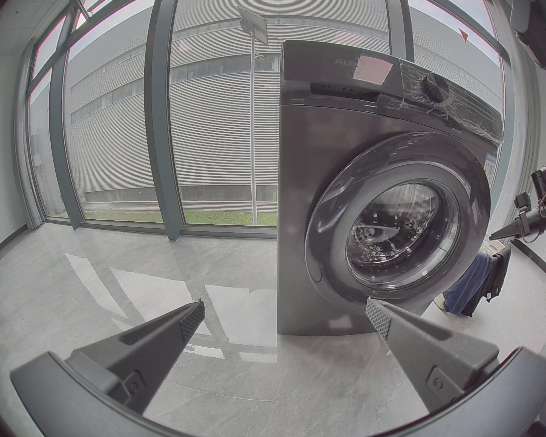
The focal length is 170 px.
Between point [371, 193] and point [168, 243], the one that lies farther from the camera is point [168, 243].
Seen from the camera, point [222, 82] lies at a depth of 828 millimeters.
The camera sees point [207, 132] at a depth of 967 millimeters.
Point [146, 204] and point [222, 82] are 1065 millimeters apart.
